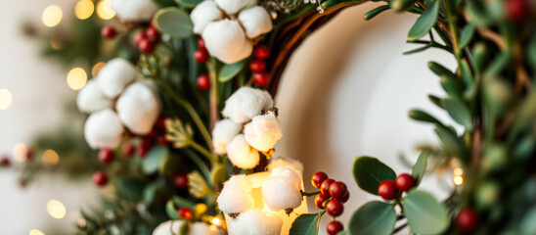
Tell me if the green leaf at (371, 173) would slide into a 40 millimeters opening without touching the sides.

yes

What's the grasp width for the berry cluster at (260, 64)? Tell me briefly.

The berry cluster at (260, 64) has a width of 11 millimeters.

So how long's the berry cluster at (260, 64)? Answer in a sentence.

Based on the photo, the length of the berry cluster at (260, 64) is estimated at 28 millimeters.

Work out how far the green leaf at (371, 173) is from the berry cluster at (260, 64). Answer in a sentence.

Taking depth into account, the green leaf at (371, 173) and the berry cluster at (260, 64) are 116 millimeters apart.

